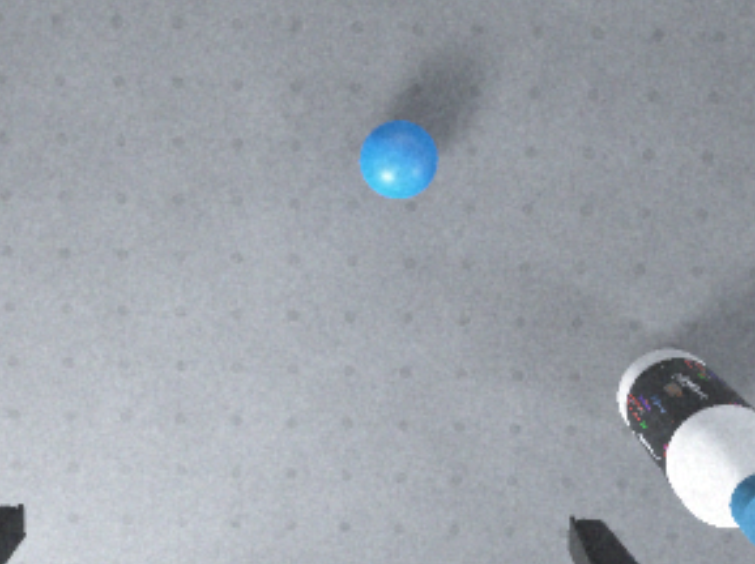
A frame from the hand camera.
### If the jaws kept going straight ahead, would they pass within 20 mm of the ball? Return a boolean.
false

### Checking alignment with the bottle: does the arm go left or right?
right

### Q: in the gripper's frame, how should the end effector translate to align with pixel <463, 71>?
66 mm right / 66 mm up

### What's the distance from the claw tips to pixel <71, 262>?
370 mm

